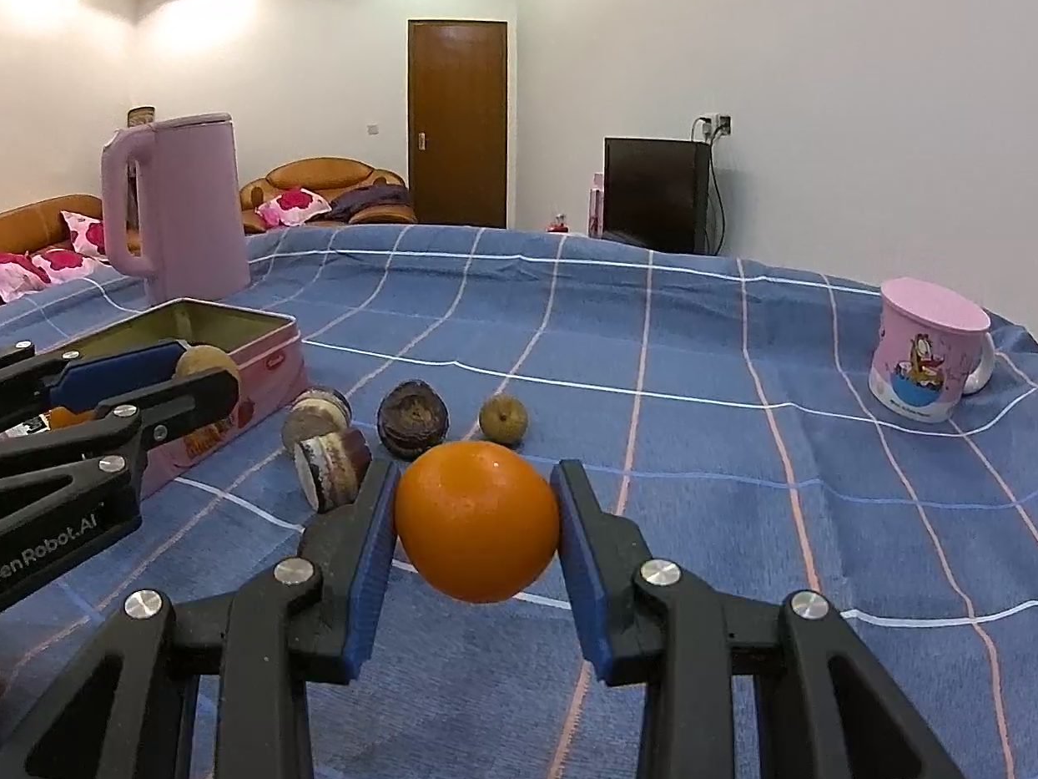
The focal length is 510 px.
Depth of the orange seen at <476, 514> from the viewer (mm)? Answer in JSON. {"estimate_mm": 97}
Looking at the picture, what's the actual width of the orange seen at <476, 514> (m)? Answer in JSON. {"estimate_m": 0.032}
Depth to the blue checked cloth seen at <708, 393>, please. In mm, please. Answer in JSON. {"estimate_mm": 323}
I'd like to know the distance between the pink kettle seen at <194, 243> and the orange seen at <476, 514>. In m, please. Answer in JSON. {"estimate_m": 0.537}
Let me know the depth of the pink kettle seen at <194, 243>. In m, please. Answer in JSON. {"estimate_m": 0.510}
